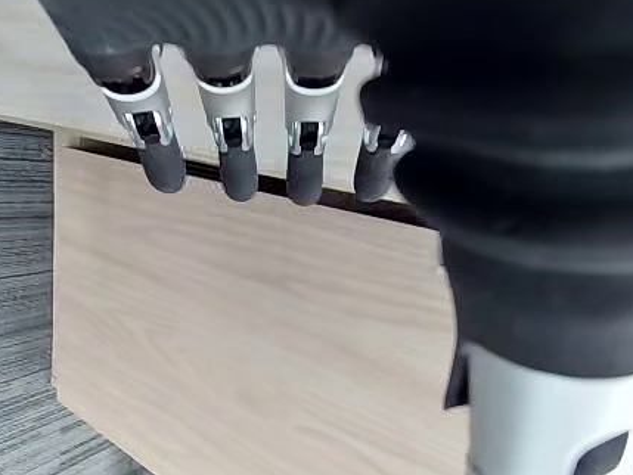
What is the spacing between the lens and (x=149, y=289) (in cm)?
57.5

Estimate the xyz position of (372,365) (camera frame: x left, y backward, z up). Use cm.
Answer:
(-5.3, -41.5, -12.0)

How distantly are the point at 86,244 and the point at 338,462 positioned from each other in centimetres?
47.0

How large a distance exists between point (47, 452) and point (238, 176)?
0.857 meters

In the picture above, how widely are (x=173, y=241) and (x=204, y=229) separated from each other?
57 mm

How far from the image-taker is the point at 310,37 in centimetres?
8.6

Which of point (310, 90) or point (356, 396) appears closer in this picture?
point (310, 90)

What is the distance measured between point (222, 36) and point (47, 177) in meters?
0.718

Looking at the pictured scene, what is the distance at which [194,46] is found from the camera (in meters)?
0.088

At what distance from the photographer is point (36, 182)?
668 mm

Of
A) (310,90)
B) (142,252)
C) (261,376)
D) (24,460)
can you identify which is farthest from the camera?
(24,460)

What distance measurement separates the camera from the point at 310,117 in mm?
136

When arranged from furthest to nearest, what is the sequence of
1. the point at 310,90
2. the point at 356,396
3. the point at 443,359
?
the point at 356,396
the point at 443,359
the point at 310,90

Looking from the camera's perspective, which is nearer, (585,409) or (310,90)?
(585,409)

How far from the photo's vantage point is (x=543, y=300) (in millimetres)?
55

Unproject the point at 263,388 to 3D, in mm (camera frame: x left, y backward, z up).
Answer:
(59, -488, -170)

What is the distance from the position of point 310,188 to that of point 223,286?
1.175ft

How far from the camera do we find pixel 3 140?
0.620 meters

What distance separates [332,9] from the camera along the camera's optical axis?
0.067 meters

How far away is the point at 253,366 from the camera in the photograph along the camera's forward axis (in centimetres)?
49.3

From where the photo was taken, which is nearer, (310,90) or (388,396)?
(310,90)

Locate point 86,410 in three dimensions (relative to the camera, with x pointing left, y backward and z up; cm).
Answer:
(37.3, -68.6, -28.1)

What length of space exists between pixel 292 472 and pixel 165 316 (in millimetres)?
247
